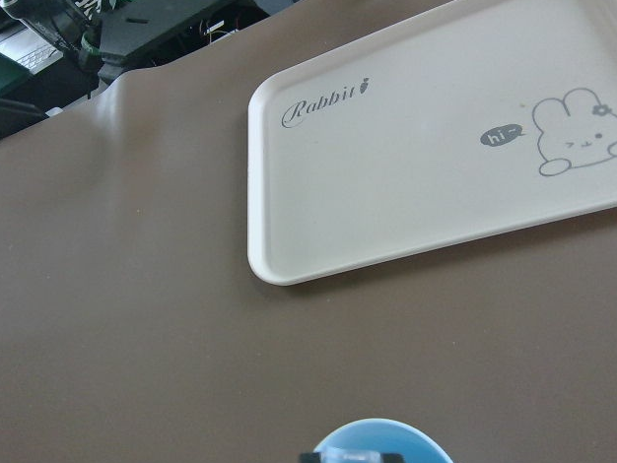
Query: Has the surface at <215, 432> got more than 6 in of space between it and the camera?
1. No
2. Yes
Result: 2. Yes
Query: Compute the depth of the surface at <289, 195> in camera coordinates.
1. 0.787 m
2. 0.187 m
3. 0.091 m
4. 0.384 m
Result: 4. 0.384 m
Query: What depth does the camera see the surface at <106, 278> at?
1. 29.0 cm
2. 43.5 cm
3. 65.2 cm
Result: 2. 43.5 cm
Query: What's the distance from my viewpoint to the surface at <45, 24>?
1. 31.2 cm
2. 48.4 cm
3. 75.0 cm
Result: 3. 75.0 cm
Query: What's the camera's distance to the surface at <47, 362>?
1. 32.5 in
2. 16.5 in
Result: 2. 16.5 in
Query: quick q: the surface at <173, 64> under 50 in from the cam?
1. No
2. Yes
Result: 2. Yes
